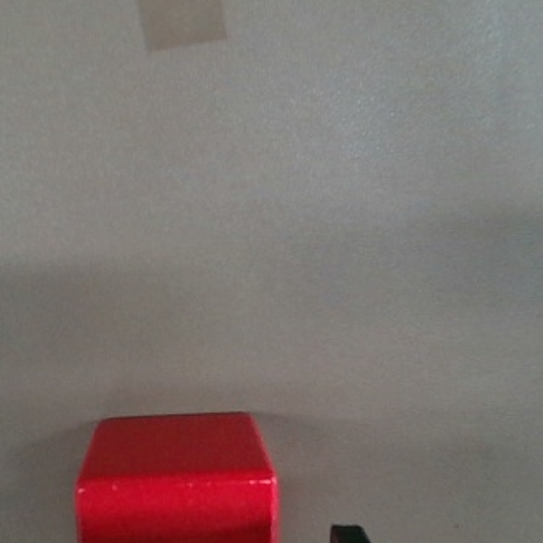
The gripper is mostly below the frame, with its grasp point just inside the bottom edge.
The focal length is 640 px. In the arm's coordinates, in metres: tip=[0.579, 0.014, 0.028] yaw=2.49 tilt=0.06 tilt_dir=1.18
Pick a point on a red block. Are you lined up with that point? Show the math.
Red block: at (177, 491)
Spot straight below the gripper: (145, 541)
Offset right in the picture ~ 0.009 m
Offset up in the picture ~ 0.017 m
Picture right, in the arm's axes = (cos(yaw), sin(yaw)) = (cos(2.49), sin(2.49)) = (-0.795, 0.606)
Picture up, in the arm's axes = (-sin(yaw), cos(yaw)) = (-0.606, -0.795)
Move = offset right * picture right + offset up * picture up = 0.009 * (-0.795, 0.606) + 0.017 * (-0.606, -0.795) = (-0.017, -0.008) m
Target = tip + move = (0.579, 0.014) + (-0.017, -0.008) = (0.562, 0.006) m
Length of the move = sqrt((-0.017)**2 + (-0.008)**2) = 0.019 m
Lined up (within 0.02 m)? 0.019 < 0.02, so yes
